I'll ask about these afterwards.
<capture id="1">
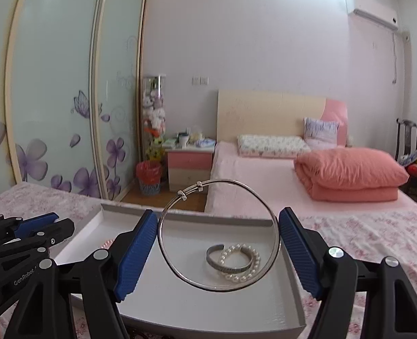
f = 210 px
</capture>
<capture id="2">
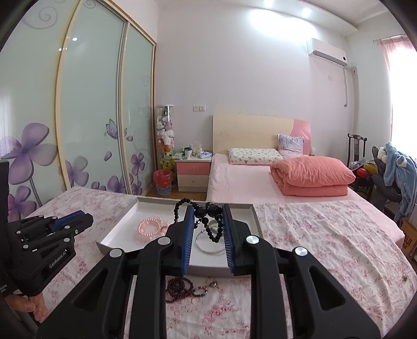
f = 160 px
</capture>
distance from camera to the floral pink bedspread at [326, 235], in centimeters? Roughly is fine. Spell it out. Twenty-nine centimetres.
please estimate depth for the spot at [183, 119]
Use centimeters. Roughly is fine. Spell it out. Two hundred twenty-three centimetres.
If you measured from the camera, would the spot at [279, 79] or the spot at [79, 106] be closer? The spot at [79, 106].
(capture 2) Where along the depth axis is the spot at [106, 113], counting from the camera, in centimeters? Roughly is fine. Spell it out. One hundred twenty-one centimetres.
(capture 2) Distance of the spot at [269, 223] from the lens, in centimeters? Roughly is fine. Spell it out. Thirty-seven centimetres.
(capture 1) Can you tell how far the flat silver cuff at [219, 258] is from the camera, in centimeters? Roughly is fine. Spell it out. Twenty-eight centimetres.
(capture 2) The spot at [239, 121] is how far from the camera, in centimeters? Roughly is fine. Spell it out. Two hundred twelve centimetres.
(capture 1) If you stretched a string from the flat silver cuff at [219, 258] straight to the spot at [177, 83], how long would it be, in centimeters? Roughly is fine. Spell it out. Two hundred eleven centimetres.
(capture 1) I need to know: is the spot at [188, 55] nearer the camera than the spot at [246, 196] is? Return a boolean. False
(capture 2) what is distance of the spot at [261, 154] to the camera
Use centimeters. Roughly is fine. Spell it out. One hundred eighty-seven centimetres.
